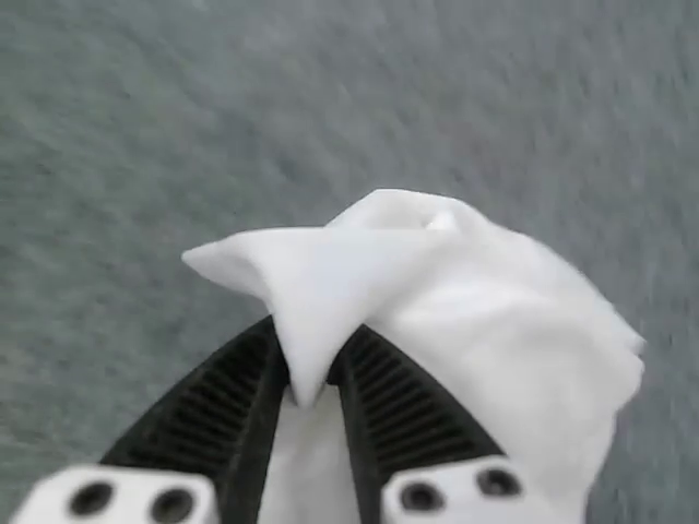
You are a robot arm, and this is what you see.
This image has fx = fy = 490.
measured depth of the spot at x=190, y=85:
23.8 centimetres.
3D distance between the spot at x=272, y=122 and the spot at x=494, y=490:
20.4 centimetres.
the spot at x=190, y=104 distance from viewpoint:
23.7 centimetres.
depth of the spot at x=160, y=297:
22.3 centimetres.
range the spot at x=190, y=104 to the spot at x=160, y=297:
9.3 centimetres.
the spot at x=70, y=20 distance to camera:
23.1 centimetres.
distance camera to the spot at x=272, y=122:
24.4 centimetres.
